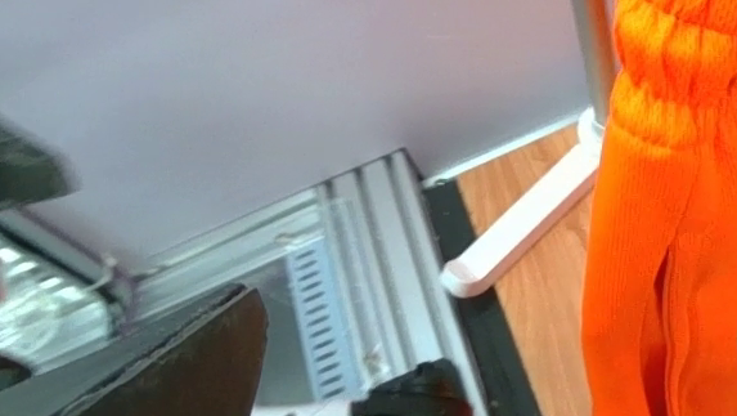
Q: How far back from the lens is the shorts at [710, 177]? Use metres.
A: ~0.208 m
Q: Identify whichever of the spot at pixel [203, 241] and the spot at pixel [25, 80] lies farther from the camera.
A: the spot at pixel [203, 241]
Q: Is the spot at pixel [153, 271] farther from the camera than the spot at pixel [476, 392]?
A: yep
